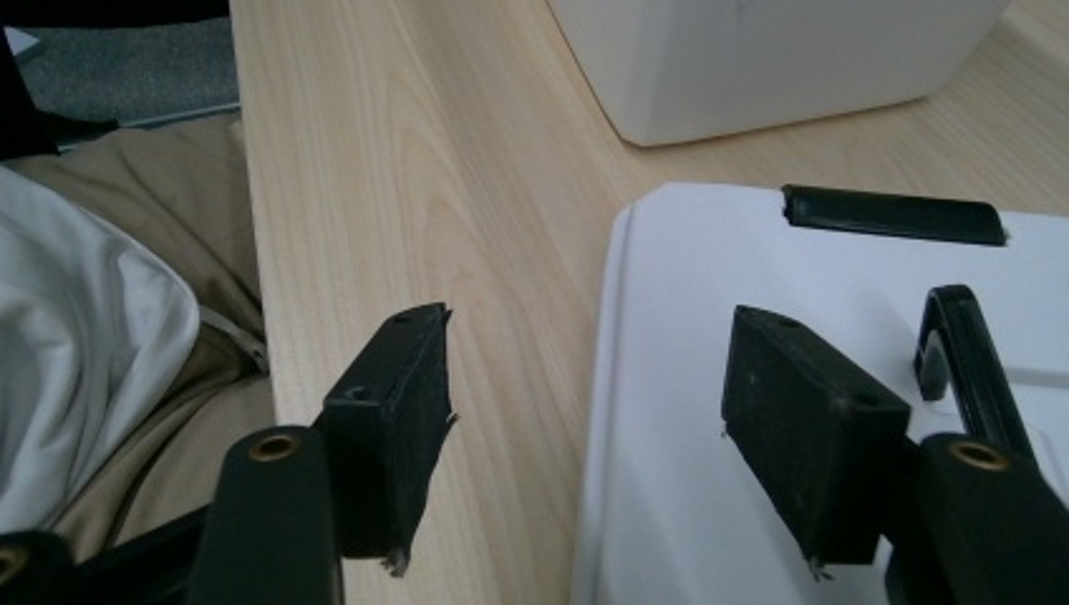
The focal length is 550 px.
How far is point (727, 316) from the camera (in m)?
0.165
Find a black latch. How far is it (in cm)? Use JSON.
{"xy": [891, 213], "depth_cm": 18.2}
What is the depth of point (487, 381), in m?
0.182
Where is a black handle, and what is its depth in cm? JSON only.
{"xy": [959, 346], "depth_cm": 11.4}
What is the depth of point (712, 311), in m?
0.166
